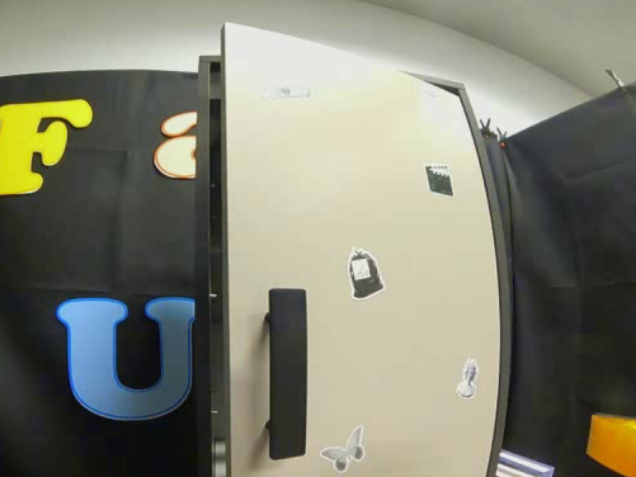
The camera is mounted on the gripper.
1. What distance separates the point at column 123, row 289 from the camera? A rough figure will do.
78 centimeters.
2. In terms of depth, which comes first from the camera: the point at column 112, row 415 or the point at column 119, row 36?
The point at column 112, row 415.
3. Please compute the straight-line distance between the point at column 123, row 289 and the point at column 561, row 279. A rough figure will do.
122 centimeters.
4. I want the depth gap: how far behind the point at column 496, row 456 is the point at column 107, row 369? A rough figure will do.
30 centimeters.
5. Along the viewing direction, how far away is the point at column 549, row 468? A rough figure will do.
54 centimeters.
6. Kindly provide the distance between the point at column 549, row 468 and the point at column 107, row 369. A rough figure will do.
91 centimeters.
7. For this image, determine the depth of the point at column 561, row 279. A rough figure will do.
110 centimeters.
